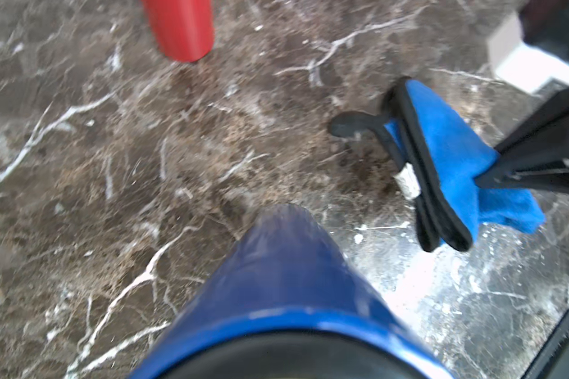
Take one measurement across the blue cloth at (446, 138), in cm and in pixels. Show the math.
Physical span ≈ 14.5 cm
Edge pixels: (407, 82), (509, 226)
Apparent span = √((509 - 407)² + (226 - 82)²) = 176 px
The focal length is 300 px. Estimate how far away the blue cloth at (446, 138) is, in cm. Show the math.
Depth = focal length · physical span / apparent span = 300 · 14.5 / 176 = 24.7 cm
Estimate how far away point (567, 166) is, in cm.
20.0
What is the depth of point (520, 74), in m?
0.165
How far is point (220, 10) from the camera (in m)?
0.354
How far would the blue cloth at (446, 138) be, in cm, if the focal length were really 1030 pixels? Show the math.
Depth = focal length · physical span / apparent span = 1030 · 14.5 / 176 = 84.9 cm
